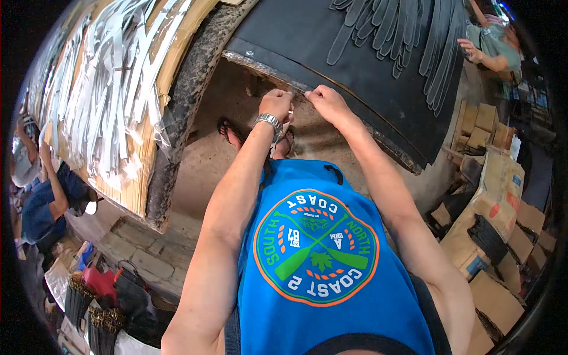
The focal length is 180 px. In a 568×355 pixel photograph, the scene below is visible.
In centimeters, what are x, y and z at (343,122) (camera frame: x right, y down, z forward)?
(11.1, -12.6, 33.6)

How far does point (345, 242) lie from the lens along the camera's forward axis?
0.26 m

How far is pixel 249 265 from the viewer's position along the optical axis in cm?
20.8

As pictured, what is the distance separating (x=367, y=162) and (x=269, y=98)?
250 millimetres

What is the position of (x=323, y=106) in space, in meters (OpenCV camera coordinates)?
(0.075, -0.166, 0.348)

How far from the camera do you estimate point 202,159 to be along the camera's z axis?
1.20 metres

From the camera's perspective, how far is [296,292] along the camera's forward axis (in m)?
0.18

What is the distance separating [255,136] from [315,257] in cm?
23.5

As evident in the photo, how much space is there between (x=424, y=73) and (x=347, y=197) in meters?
0.52

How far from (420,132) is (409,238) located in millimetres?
432

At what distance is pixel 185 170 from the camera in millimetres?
1206

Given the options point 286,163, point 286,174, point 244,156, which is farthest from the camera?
point 286,163

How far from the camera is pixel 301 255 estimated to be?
228 mm

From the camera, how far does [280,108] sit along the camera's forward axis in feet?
1.17

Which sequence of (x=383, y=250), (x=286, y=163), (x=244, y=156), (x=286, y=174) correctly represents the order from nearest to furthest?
(x=383, y=250) → (x=244, y=156) → (x=286, y=174) → (x=286, y=163)

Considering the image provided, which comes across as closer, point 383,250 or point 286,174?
point 383,250

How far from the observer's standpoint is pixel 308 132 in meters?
1.18

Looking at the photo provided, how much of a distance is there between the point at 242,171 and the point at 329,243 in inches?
7.48

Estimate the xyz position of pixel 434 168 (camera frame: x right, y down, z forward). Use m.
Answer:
(1.628, -0.189, 1.510)

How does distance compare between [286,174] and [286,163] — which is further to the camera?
[286,163]

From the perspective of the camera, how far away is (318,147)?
1.24 m

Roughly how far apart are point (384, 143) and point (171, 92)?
2.044ft
